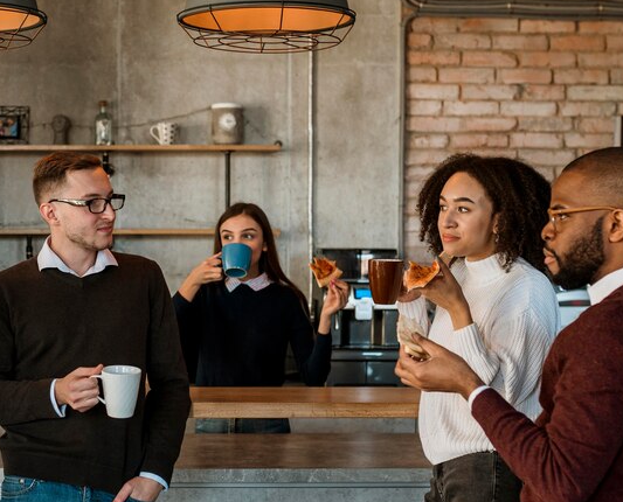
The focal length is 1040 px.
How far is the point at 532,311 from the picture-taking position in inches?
78.1

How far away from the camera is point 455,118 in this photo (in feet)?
19.3

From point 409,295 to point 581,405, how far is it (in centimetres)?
79

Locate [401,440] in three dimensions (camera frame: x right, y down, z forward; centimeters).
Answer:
(28, 59, 324)

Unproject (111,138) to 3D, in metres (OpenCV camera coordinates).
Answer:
(-1.10, -0.62, 5.78)

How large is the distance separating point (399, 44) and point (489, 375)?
4.18 meters

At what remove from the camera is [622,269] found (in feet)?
5.19

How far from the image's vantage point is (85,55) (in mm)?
5905

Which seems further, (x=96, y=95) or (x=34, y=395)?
(x=96, y=95)

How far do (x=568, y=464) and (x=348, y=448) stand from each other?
1693 millimetres

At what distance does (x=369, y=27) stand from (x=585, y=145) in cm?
140

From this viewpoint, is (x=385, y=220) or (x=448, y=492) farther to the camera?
(x=385, y=220)

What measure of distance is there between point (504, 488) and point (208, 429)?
5.49ft

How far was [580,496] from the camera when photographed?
1482mm

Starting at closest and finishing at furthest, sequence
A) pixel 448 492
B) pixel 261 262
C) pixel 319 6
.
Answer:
pixel 448 492 → pixel 319 6 → pixel 261 262

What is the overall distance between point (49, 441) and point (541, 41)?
4483mm

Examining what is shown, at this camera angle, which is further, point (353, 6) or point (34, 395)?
point (353, 6)

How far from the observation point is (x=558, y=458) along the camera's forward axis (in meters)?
1.49

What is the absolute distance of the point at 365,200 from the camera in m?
5.92

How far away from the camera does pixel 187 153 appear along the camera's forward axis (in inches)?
232

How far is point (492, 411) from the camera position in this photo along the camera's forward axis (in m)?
1.62

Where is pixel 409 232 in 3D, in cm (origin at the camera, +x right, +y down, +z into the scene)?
(56, -10, 595)

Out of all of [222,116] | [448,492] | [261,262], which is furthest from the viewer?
[222,116]
